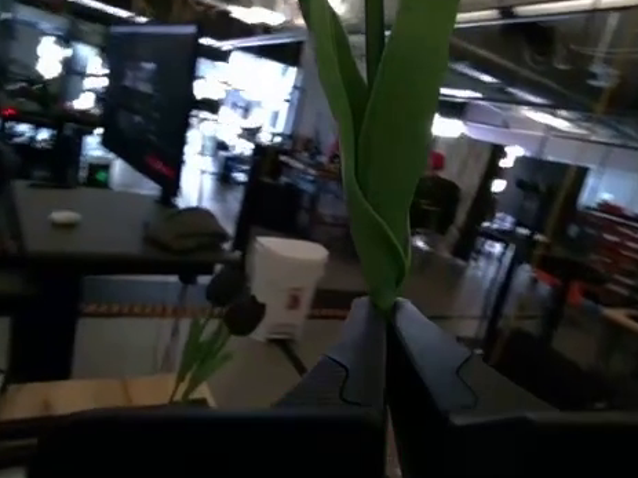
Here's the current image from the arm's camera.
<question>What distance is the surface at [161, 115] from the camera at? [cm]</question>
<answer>Roughly 102.6 centimeters.</answer>
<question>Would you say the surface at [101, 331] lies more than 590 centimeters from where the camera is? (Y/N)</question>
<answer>N.</answer>
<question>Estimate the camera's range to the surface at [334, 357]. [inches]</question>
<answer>Its depth is about 2.9 inches.</answer>
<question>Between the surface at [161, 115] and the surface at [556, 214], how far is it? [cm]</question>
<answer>Looks like 226.0 centimeters.</answer>
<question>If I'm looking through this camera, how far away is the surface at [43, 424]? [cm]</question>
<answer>Maybe 65.4 centimeters.</answer>
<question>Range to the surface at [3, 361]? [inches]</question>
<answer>29.9 inches.</answer>
